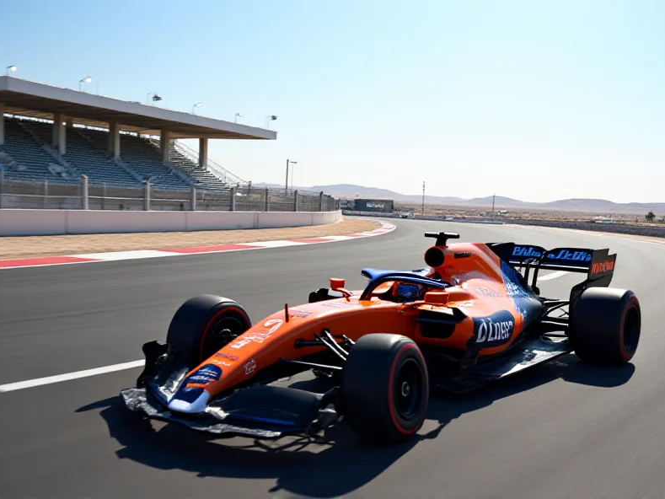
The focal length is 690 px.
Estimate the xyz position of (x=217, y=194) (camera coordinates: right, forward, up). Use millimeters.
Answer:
(-4358, 26117, 2083)

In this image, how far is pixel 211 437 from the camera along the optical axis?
3.80 m

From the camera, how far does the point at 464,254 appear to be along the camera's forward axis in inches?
265

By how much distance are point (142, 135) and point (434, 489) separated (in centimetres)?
4575

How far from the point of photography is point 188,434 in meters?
4.36

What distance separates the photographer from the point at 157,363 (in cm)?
472

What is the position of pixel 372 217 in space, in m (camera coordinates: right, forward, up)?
(3.52, 61.52, 2.89)

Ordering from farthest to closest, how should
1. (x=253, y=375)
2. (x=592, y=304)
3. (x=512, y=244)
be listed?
1. (x=512, y=244)
2. (x=592, y=304)
3. (x=253, y=375)

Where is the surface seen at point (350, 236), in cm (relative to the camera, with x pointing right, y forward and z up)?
(68, 2670, 50)

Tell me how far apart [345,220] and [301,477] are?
3888 cm

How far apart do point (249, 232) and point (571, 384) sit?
19.9 meters

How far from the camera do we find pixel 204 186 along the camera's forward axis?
3945cm

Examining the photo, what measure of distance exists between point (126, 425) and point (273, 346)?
3.54ft

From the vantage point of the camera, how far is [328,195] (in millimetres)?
36344

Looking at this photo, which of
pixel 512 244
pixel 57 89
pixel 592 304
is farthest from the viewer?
pixel 57 89

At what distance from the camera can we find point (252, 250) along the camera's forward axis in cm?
1827

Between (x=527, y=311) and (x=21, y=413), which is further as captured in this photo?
(x=527, y=311)

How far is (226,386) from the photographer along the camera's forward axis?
4.25 metres

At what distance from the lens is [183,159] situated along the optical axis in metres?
43.1

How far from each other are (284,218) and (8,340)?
2239 cm

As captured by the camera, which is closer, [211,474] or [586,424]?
[211,474]

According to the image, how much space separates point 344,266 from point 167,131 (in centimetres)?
2768

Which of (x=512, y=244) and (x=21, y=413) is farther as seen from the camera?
(x=512, y=244)
